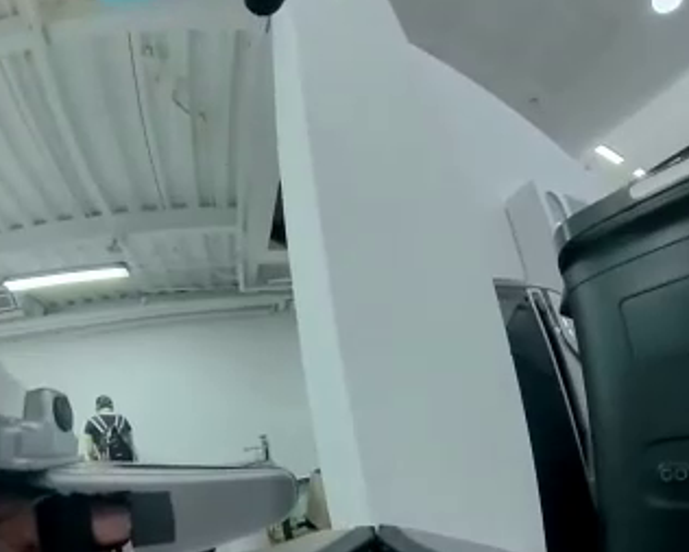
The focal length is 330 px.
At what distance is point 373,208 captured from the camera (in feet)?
1.37

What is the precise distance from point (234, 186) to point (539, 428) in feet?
8.55

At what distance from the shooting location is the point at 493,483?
307mm

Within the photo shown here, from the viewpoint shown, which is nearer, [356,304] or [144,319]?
[356,304]

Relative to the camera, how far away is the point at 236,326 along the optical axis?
3.94m

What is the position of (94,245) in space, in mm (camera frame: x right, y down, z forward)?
(-2085, -351, 2560)

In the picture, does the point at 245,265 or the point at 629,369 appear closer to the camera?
the point at 629,369

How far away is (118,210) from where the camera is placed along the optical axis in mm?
2557

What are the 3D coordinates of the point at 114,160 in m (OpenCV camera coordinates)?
(-1.559, -0.849, 2.113)

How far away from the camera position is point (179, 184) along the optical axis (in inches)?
98.18

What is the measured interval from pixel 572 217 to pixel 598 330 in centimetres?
21.3

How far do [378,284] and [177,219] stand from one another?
8.998ft

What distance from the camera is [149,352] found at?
3546 mm

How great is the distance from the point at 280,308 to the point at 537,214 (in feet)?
10.35

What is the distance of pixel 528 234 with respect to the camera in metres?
1.82

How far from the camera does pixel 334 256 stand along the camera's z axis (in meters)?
0.37

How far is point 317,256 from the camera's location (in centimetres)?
39.4

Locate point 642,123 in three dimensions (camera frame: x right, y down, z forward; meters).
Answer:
(4.729, -2.902, 4.238)

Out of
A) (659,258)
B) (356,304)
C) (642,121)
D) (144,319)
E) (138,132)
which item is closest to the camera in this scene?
(356,304)

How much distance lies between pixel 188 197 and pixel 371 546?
293.7cm

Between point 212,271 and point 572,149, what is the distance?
6.24m

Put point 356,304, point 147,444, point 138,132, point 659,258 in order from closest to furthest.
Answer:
point 356,304
point 659,258
point 138,132
point 147,444

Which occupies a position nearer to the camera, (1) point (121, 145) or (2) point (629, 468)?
(2) point (629, 468)
